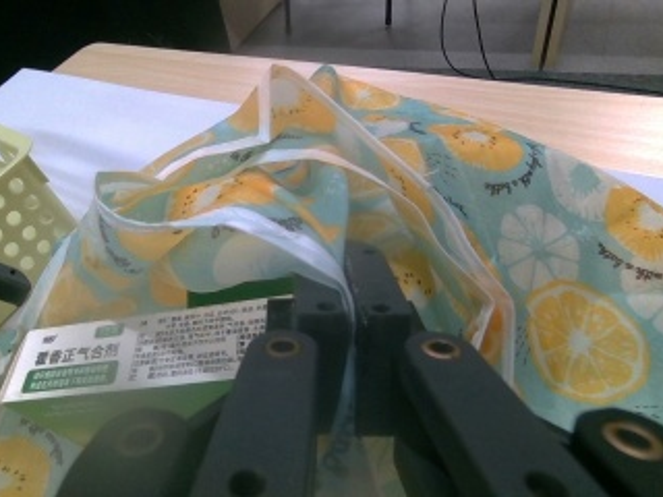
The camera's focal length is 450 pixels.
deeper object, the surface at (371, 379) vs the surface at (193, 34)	surface at (193, 34)
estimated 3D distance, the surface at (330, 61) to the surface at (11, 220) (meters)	1.62
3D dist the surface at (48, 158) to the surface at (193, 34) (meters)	1.00
